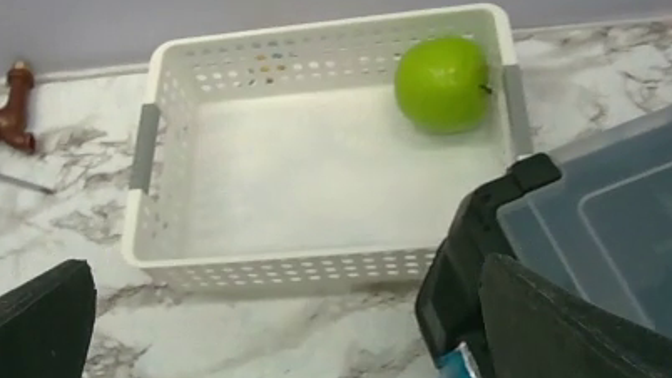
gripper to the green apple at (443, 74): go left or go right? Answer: right
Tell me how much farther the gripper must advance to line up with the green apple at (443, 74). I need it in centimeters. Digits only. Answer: 31.2
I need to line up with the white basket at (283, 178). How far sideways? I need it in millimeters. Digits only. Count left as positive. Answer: +17
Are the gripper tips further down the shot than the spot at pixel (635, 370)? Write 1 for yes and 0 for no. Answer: 0
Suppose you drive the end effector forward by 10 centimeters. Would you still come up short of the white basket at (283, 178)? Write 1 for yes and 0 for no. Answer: 1
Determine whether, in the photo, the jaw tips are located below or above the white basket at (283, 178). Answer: below
